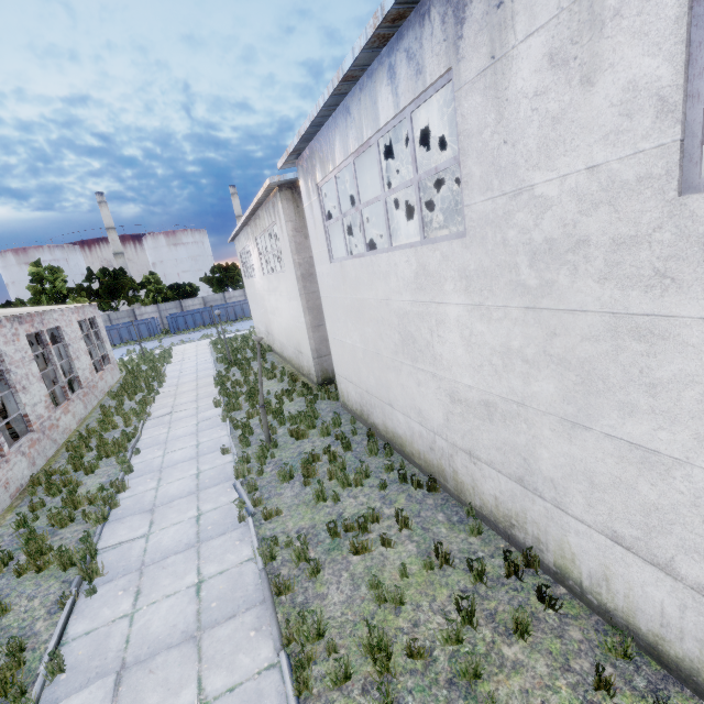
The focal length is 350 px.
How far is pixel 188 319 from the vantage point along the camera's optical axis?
142 feet

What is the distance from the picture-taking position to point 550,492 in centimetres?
471

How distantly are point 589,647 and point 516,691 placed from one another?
3.50 ft

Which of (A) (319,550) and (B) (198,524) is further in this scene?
(B) (198,524)

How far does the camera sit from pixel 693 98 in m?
2.61

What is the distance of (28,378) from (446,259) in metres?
14.8

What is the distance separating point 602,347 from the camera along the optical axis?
11.8 ft

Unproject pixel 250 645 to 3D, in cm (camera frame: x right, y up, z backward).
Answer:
(-141, -406, -488)

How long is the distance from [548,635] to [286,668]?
3281mm

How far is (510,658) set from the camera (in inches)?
166

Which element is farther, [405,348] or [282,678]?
[405,348]

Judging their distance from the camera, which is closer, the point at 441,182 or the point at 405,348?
the point at 405,348

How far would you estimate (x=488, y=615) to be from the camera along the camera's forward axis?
473 centimetres

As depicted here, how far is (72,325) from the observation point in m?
17.8

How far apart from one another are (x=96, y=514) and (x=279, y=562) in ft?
15.6

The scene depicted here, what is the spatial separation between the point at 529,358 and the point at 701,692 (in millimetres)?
3714

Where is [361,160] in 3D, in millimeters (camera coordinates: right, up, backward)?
(295, 6058, -11109)

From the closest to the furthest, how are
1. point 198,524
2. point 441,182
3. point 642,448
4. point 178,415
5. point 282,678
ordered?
point 642,448, point 282,678, point 198,524, point 441,182, point 178,415

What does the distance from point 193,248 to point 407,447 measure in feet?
260

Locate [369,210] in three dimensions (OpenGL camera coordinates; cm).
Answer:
(56, 461, -1148)

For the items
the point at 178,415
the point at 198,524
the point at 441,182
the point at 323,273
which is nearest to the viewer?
the point at 198,524

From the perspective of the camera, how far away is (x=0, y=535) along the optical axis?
838 cm

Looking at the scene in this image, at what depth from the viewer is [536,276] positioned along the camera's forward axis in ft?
13.4
